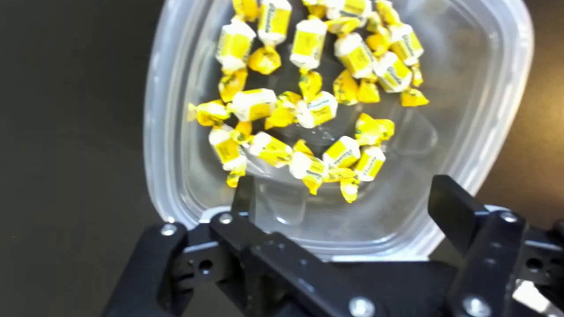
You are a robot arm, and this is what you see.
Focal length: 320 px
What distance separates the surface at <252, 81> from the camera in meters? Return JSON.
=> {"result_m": 0.192}
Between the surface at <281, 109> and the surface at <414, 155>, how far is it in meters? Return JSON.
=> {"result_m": 0.093}
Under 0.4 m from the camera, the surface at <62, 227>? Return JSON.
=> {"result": true}
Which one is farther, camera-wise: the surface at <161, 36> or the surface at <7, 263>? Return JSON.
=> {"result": "surface at <7, 263>"}
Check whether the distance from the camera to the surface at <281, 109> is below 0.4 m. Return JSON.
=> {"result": true}
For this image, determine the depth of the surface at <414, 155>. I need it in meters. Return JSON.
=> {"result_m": 0.211}
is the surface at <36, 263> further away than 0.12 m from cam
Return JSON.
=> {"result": true}
